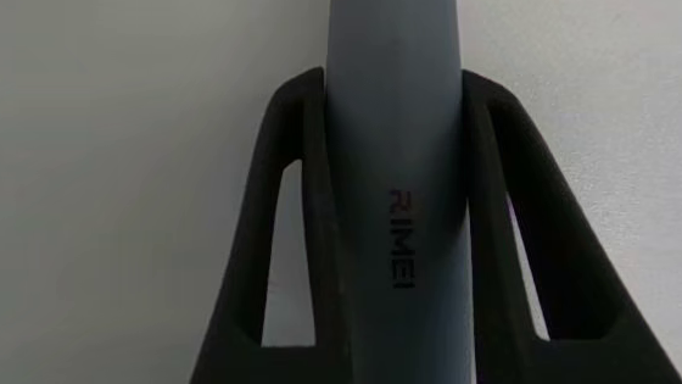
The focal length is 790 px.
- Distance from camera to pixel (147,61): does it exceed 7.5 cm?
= yep
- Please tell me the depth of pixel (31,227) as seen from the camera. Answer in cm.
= 13.4
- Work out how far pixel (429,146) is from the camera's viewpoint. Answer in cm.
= 11.0
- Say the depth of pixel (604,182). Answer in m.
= 0.140
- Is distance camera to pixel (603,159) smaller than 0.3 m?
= yep
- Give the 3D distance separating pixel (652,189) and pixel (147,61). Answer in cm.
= 9.2
